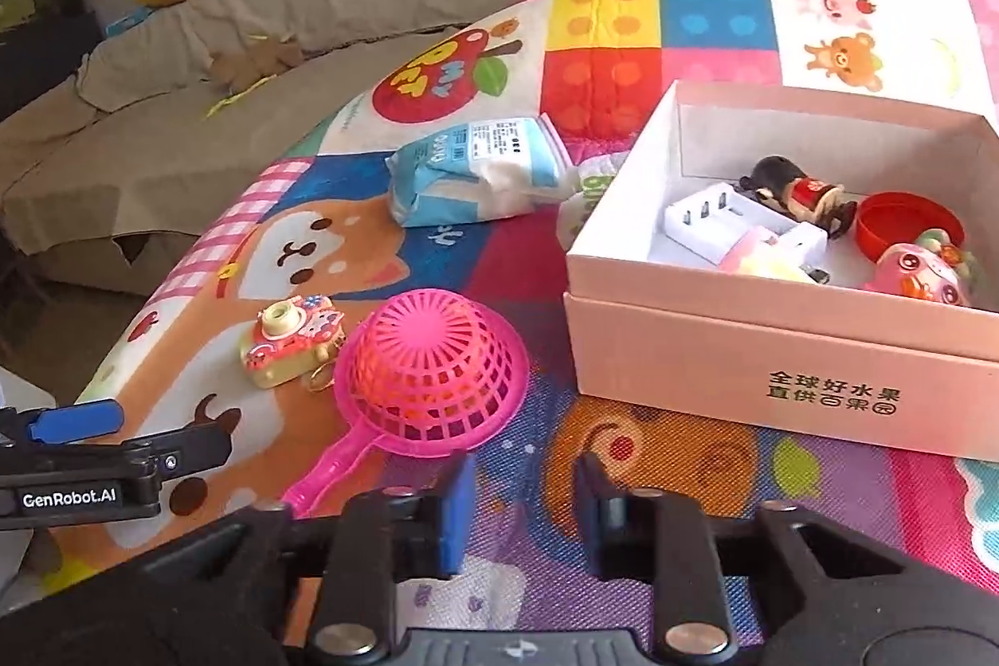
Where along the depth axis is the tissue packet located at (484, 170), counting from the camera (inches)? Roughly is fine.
13

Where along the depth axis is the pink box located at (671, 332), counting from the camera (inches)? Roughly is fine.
8

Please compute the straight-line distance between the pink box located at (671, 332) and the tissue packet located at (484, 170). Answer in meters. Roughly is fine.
0.18

